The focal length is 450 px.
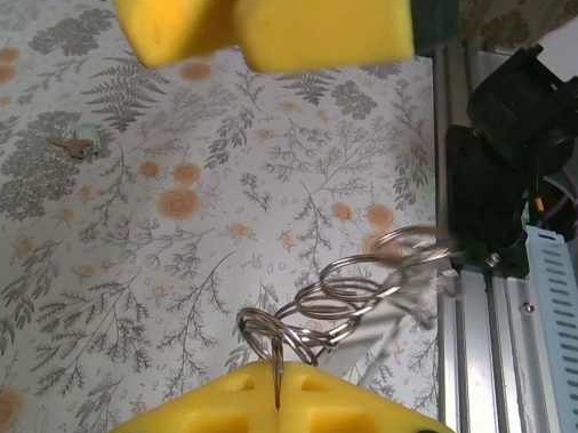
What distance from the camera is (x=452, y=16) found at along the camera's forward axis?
0.378 ft

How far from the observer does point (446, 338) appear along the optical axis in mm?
380

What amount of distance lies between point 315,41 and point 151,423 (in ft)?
0.27

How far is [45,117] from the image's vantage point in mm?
488

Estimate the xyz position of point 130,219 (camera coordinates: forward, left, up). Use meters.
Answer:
(0.417, 0.151, -0.003)

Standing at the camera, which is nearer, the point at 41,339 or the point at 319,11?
the point at 319,11

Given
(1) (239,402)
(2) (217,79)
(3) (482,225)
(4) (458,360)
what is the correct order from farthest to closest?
(2) (217,79)
(3) (482,225)
(4) (458,360)
(1) (239,402)

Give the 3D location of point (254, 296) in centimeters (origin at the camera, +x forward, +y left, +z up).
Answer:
(38.3, 3.0, -6.9)

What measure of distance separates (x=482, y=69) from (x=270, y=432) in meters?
0.68

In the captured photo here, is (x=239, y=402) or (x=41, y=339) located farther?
(x=41, y=339)

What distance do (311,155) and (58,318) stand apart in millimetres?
296

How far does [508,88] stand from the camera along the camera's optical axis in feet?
1.23

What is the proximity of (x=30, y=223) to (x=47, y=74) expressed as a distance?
231mm

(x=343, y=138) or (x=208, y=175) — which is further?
(x=343, y=138)

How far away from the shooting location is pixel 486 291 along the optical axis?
1.360 ft

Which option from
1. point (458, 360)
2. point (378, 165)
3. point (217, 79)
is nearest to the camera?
point (458, 360)

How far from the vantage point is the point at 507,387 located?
35.9 cm

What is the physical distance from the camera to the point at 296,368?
0.09 m

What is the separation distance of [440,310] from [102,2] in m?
0.62

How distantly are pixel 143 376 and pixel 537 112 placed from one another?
370 mm

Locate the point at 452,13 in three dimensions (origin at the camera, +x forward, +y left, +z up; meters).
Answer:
(0.114, -0.041, 0.052)

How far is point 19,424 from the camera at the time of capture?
301 millimetres

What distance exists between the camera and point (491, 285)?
1.377 ft
